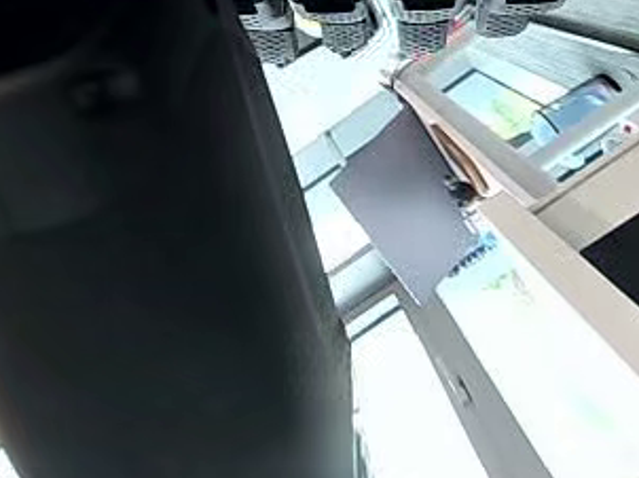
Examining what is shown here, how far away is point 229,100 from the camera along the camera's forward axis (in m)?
0.058

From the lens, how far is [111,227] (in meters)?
0.054

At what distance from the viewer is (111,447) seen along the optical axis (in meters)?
0.062

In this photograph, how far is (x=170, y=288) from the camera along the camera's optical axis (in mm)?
58

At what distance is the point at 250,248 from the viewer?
6.1cm

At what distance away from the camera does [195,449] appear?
0.064 m

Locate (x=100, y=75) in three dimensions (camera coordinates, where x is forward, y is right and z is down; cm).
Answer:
(5.0, -1.7, -1.3)

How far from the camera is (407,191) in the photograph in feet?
4.090

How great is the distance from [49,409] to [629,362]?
0.476m

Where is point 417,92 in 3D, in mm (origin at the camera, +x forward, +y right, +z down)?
(1146, 180, -270)

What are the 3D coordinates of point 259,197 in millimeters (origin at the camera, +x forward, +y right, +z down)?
(62, -6, -4)

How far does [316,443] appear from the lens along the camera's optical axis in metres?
0.071

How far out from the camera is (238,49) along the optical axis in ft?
0.201
